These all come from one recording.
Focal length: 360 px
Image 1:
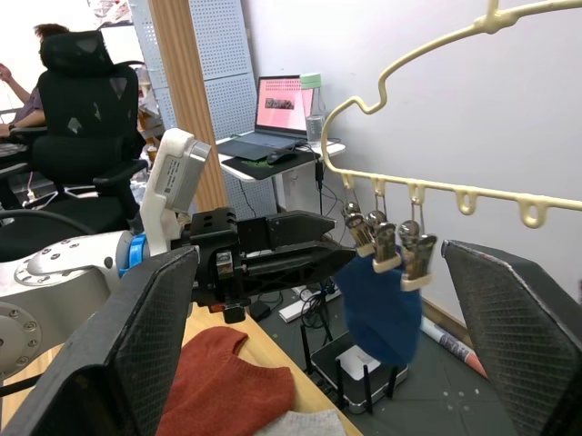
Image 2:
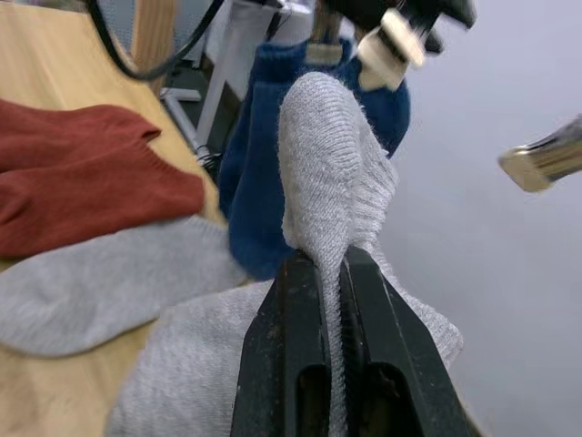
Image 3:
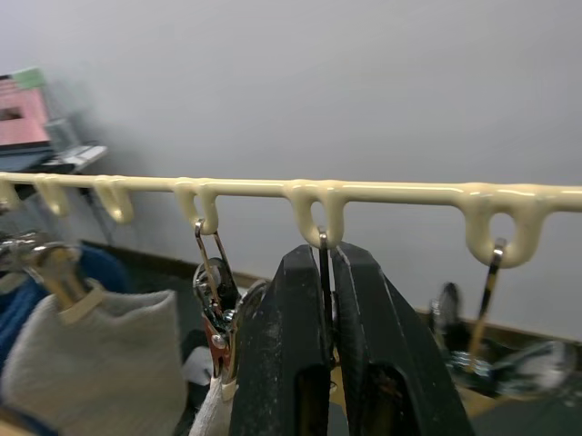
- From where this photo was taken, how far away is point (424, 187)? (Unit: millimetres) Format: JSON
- {"result_mm": 92}
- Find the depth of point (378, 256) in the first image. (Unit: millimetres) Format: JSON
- {"result_mm": 218}
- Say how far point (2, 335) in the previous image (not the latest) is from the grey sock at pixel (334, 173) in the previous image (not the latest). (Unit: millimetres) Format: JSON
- {"result_mm": 216}
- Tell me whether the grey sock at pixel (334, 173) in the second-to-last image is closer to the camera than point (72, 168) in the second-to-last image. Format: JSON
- {"result": true}
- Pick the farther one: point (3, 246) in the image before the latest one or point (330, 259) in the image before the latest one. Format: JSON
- {"result": "point (3, 246) in the image before the latest one"}
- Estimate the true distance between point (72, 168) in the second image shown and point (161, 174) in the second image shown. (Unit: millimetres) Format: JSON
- {"result_mm": 71}
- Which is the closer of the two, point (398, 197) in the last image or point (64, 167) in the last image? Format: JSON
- {"result": "point (398, 197) in the last image"}
